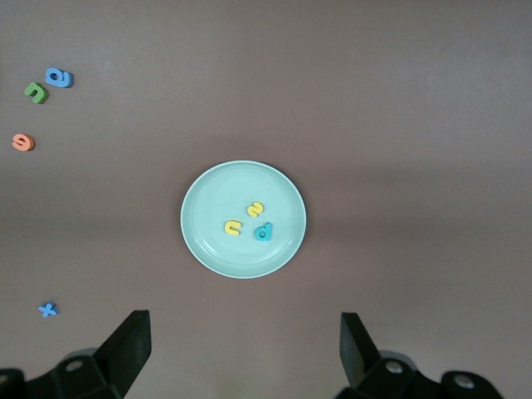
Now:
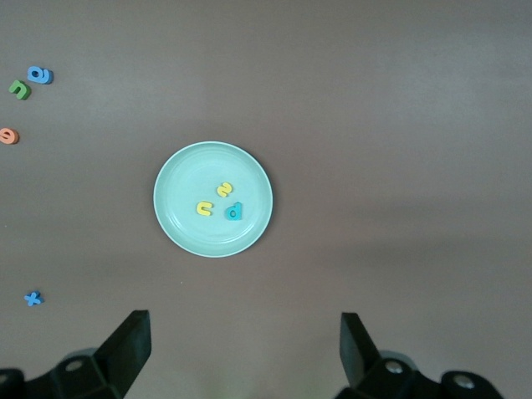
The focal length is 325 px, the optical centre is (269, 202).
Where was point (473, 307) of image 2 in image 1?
[496, 334]
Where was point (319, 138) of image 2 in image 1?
[359, 160]
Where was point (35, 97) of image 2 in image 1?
[53, 101]
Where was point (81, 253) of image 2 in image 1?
[99, 267]
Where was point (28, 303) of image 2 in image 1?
[42, 314]
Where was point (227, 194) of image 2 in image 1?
[257, 214]
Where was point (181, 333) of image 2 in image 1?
[201, 348]
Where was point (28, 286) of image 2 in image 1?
[42, 297]
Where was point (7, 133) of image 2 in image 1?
[21, 139]
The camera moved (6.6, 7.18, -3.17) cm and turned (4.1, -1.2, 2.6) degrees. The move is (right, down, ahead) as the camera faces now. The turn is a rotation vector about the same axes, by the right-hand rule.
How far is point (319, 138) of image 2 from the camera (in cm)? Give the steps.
In image 1: (359, 160)
Lens distortion: small
Without the rotation = (359, 160) rotated by (-4.1, 1.2, -2.6) degrees = (364, 179)
Shift in x = 364 - 319 = 45 px
Pixels from centre = 364 - 269 = 95 px
Depth = (focal length * move right - pixels from centre * move ahead) / shift = (325 * 6.6 - 95 * (-3.17)) / 45 = (2145 - (-301.15)) / 45 = 2446.15 / 45 = 54.4 cm
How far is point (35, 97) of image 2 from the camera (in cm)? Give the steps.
In image 1: (53, 101)
Lens distortion: small
Without the rotation = (53, 101) rotated by (-4.1, 1.2, -2.6) degrees = (63, 137)
Shift in y = 137 - 97 = 40 px
Pixels from centre = 137 - 202 = -65 px
Depth = (focal length * move down - pixels from centre * move ahead) / shift = (325 * 7.18 - (-65) * (-3.17)) / 40 = (2333.5 - 206.05) / 40 = 2127.45 / 40 = 53.2 cm
